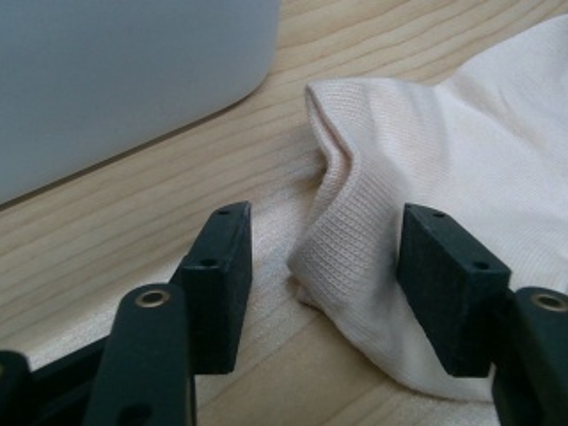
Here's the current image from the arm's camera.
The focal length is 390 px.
Estimate how far from the lens the spot at pixel [107, 165] is. -> Approx. 12.7 cm.
depth from camera for the spot at pixel [350, 197] -> Approx. 8.8 cm.
Work out how far the spot at pixel [112, 284] is from the camera's viewpoint. -> Approx. 10.7 cm.
Can you tell me which is farther away, the spot at pixel [94, 107] or the spot at pixel [171, 118]? -> The spot at pixel [171, 118].
what is the distance from camera to the spot at pixel [567, 86] minus the distance to the spot at pixel [9, 71] -> Approx. 6.4 cm.
